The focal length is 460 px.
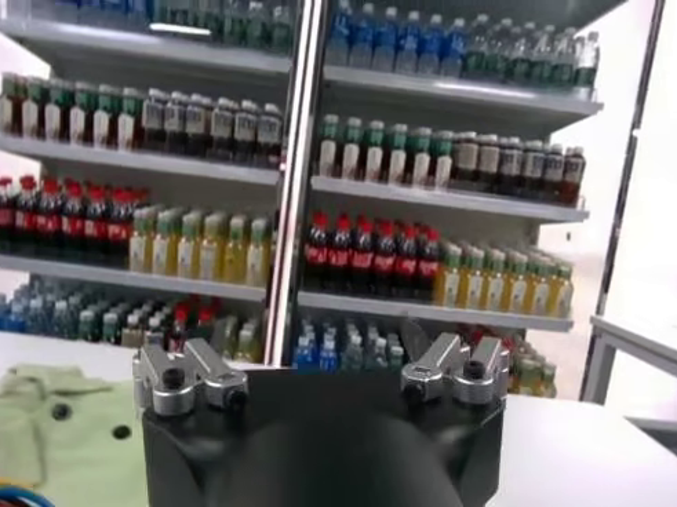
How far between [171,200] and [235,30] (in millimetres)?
638

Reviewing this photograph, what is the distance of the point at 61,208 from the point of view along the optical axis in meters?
1.365

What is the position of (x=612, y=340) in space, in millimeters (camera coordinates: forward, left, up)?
(1245, -740, -236)

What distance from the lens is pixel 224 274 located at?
1.413 m

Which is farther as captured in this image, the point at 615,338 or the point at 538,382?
the point at 538,382

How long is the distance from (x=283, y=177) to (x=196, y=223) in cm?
32.3

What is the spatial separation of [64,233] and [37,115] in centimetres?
36.9

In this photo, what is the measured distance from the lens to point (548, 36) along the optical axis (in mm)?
1454

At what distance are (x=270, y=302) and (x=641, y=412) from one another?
6.500ft

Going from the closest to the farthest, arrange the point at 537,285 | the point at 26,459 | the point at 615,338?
the point at 26,459
the point at 615,338
the point at 537,285

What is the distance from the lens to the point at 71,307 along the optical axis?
1.408m

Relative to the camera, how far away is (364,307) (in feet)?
4.588

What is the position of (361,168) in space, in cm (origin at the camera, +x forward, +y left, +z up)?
(144.9, -7.2, 26.7)

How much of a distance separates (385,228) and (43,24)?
121.4 cm

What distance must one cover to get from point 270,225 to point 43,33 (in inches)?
35.00

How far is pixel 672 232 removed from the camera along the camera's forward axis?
82.75 inches

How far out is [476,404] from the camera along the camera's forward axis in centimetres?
17.7

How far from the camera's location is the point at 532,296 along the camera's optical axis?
1458 millimetres

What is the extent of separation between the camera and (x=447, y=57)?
1.439m

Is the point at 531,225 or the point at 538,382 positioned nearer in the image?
the point at 538,382

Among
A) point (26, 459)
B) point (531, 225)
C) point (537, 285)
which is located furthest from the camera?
point (531, 225)

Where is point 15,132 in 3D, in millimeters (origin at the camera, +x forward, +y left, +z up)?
(1369, 993, 371)
